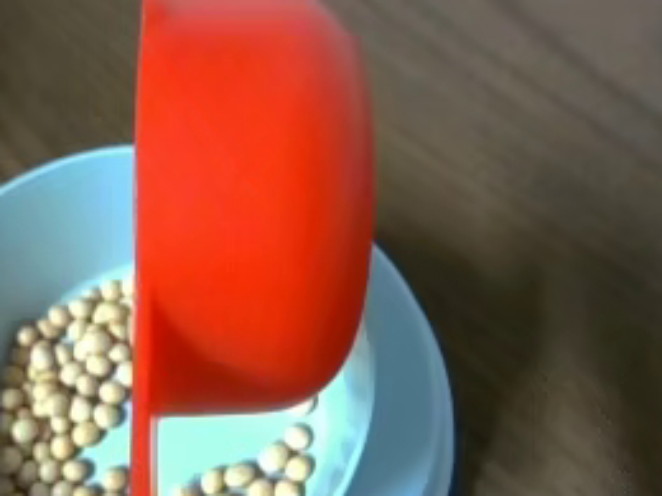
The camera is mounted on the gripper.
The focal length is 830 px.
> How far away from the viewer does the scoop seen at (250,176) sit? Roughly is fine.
Approx. 10 cm.
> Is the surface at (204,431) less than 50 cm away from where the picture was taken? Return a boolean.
True
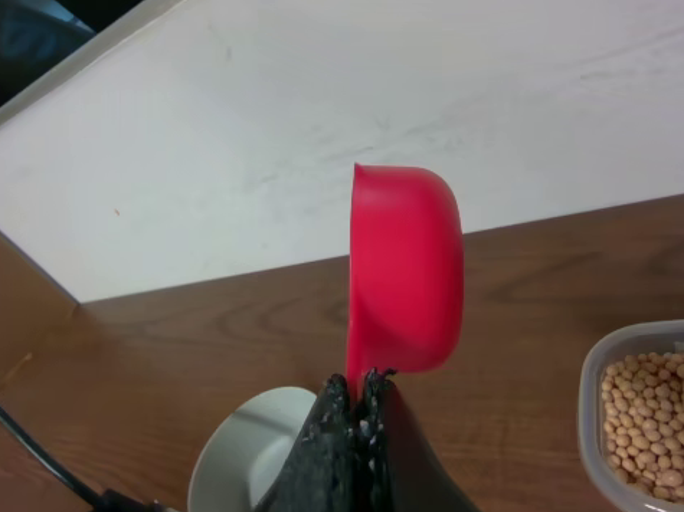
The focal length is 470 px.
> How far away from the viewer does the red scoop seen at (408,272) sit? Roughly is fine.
Approx. 10 cm.
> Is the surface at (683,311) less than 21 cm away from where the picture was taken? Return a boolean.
False
